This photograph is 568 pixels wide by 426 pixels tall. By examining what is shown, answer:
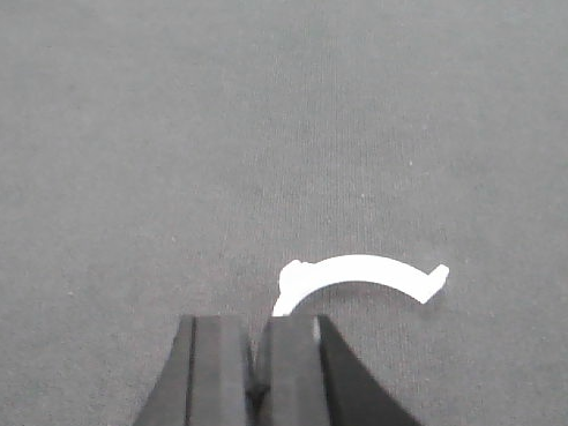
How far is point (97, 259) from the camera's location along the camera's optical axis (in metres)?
0.398

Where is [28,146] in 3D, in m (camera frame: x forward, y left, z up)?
(0.476, 0.216, 0.057)

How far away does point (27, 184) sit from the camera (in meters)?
0.446

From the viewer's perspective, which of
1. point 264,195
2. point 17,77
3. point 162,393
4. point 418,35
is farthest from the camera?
point 418,35

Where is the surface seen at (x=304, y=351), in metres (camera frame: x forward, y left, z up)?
(0.105, -0.004, -0.025)

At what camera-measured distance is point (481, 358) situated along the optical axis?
35.2 cm

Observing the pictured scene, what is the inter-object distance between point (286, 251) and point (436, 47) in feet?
0.961

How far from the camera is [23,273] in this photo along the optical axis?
38.8 centimetres

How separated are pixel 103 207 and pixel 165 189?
4.9 centimetres

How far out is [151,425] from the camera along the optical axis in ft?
0.277

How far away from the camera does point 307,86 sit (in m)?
0.535

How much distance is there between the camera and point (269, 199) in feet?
1.438

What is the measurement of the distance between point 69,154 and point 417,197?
283 mm

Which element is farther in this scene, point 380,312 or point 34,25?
point 34,25

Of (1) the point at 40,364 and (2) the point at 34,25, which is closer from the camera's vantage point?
(1) the point at 40,364

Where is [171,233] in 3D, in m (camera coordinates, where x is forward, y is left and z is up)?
(0.415, 0.082, -0.015)

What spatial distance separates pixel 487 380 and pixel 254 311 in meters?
0.144

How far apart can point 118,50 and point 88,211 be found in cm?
21.9

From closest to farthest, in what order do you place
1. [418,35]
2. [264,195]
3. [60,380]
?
[60,380]
[264,195]
[418,35]

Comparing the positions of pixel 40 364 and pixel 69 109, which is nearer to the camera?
pixel 40 364

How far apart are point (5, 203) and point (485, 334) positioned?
35.3 centimetres

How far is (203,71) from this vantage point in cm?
55.0

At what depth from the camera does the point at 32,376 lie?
338 mm
